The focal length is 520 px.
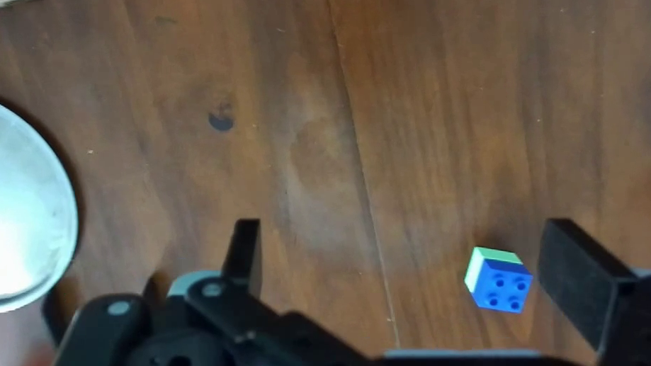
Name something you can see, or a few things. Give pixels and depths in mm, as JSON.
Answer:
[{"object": "stacked blocks", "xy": [502, 287], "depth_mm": 384}, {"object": "silver lid", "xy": [5, 202], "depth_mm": 413}]

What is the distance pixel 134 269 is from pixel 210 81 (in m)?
0.174

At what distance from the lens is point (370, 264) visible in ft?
1.398

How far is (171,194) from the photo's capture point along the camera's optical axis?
0.413 m

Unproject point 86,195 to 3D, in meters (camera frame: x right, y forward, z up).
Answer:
(-0.195, 0.415, -0.010)

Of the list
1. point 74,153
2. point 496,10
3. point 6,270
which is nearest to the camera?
point 496,10

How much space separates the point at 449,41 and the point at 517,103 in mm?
68

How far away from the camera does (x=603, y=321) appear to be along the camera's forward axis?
13.1 centimetres

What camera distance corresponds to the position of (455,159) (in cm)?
39.8

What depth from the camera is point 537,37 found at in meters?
0.371

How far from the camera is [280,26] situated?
1.221 ft

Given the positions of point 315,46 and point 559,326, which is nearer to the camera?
point 315,46

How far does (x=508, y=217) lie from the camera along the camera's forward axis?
41.2cm

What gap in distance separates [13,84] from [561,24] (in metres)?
0.406

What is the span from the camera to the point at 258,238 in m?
0.146

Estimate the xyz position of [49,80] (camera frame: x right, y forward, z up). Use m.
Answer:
(-0.210, 0.388, 0.078)

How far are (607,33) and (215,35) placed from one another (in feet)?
0.907

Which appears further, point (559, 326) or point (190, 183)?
point (559, 326)
